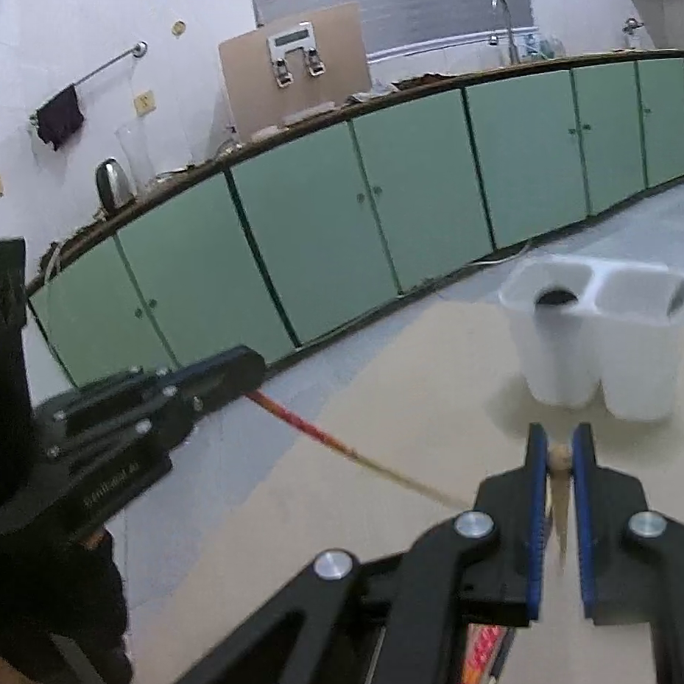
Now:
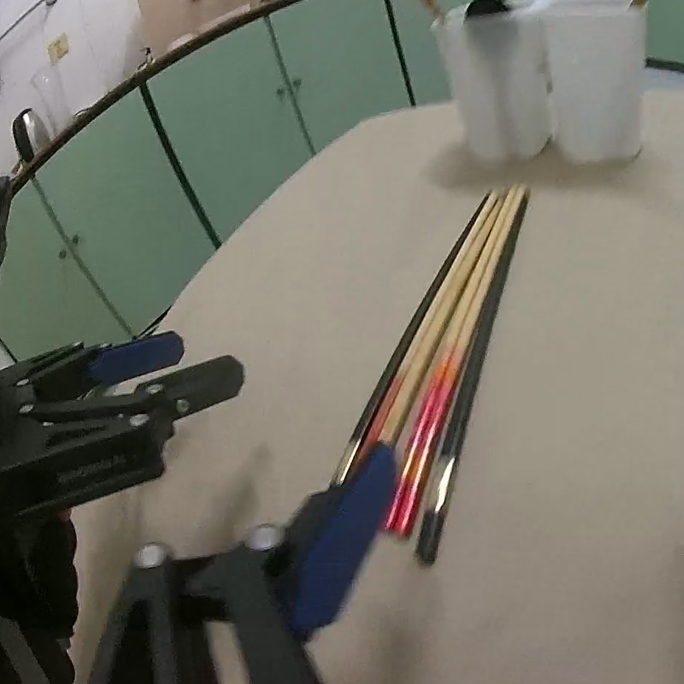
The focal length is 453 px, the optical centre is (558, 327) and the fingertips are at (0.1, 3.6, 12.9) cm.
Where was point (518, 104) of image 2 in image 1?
[572, 371]
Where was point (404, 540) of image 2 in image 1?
out of view
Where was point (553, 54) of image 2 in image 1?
[603, 345]
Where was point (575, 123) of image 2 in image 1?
[618, 393]
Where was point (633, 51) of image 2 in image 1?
[667, 349]
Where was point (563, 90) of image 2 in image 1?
[609, 370]
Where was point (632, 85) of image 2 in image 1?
[666, 371]
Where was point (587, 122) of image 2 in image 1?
[627, 394]
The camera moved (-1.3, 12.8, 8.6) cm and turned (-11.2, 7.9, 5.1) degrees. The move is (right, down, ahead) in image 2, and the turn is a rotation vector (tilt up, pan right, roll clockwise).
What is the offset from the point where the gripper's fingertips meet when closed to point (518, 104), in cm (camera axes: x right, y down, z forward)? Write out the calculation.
Same point in image 1: (572, 371)
Lens distortion: too large to triangulate
Depth by eye ≈ 30.4 cm
Right of the camera ≈ -2.9 cm
Down from the camera ≈ -16.5 cm
Offset = (right, down, depth) - fingertips = (-2.9, -16.5, 30.4) - (0.1, 3.6, 12.9) = (-3.0, -20.1, 17.5) cm
Between the fingers? no
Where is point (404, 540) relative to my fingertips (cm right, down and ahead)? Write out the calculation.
Same point in image 1: out of view, so can't triangulate
Depth by eye ≈ 14.9 cm
Right of the camera ≈ -5.8 cm
Down from the camera ≈ 8.0 cm
Offset = (right, down, depth) - fingertips = (-5.8, 8.0, 14.9) - (0.1, 3.6, 12.9) = (-5.9, 4.4, 2.0) cm
Between the fingers? no
